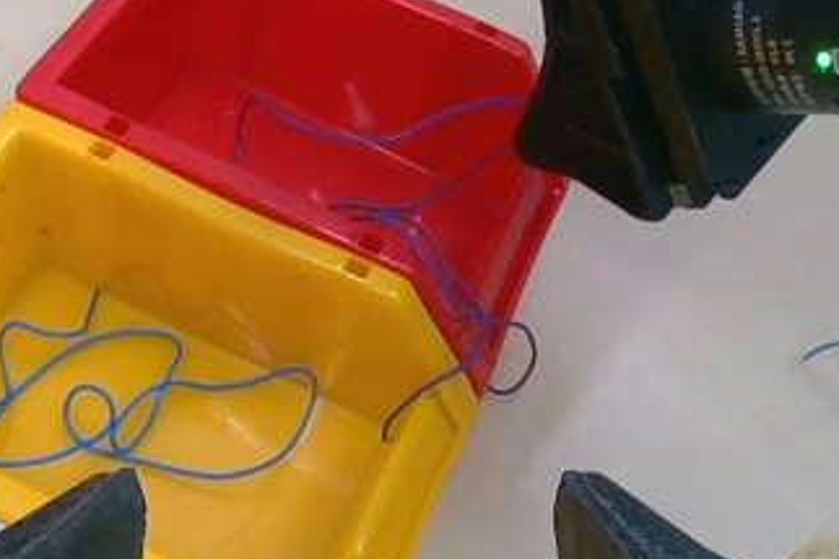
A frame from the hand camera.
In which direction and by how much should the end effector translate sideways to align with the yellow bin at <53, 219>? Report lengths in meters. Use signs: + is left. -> 0.108
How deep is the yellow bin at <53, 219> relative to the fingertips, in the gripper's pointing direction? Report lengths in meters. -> 0.180
